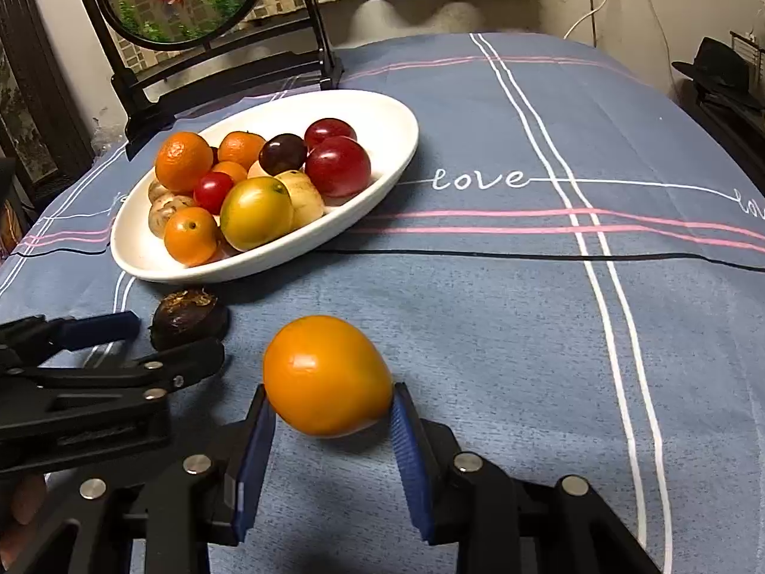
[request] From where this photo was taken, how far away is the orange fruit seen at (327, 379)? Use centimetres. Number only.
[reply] 9.8
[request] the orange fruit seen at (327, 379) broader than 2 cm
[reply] Yes
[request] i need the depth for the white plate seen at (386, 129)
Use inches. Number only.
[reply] 10.3
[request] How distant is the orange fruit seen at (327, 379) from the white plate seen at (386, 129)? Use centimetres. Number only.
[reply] 23.0
